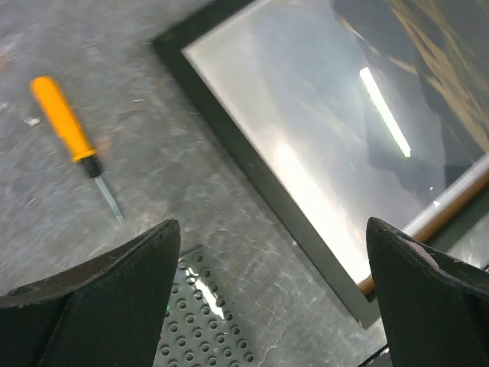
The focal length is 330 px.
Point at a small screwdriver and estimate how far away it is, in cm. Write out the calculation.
Position in the image: (47, 93)
Opposite edges: (37, 77), (123, 221)
Span in the image = sqrt((123 - 37)^2 + (221 - 77)^2) = 168 px
Physical span ≈ 13.5 cm
Depth = focal length * physical span / span in the image = 330 * 13.5 / 168 = 26.5 cm
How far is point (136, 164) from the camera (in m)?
0.296
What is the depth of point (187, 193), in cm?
30.9
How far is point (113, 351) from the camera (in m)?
0.087
